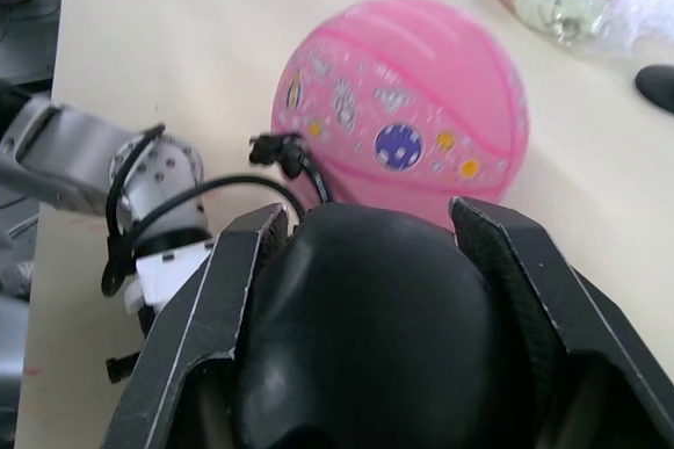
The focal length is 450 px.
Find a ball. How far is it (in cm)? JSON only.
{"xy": [400, 92], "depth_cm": 24.6}
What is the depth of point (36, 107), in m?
0.28
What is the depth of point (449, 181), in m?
0.26
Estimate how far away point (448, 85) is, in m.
0.25
